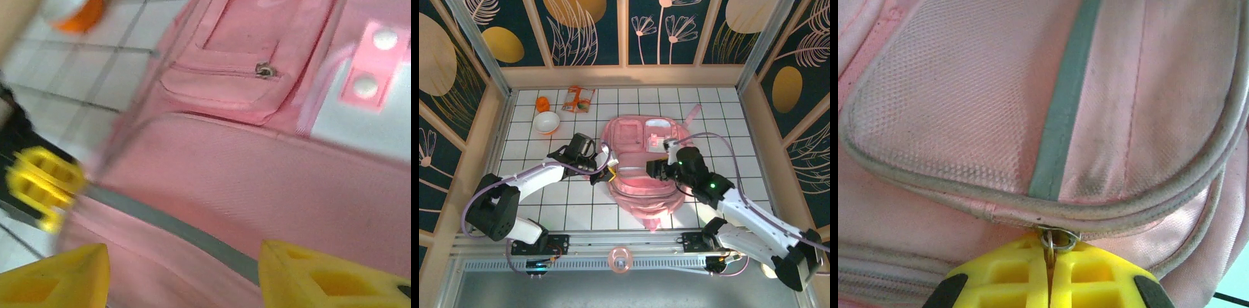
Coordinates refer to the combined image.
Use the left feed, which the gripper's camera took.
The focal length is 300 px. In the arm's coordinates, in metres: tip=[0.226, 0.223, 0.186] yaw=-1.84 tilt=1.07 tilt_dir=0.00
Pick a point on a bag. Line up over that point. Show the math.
Bag: pixel (259, 166)
Where the gripper would land: (253, 287)
Error right in the image: about 0.013 m
Error up in the image: about 0.068 m
Image right, in the arm's axes = (cos(yaw), sin(yaw)) = (cos(-1.84), sin(-1.84)) = (-0.266, -0.964)
Image up, in the arm's axes = (-sin(yaw), cos(yaw)) = (0.964, -0.266)
Move = error right * image right + error up * image up = 0.013 * (-0.266, -0.964) + 0.068 * (0.964, -0.266) = (0.062, -0.031) m
Target = tip + move = (0.226, 0.223) + (0.062, -0.031) = (0.288, 0.192) m
Distance to move = sqrt(0.062^2 + (-0.031)^2) = 0.069 m
Lined up before moving (within 0.02 m)? 0.069 >= 0.02, so no
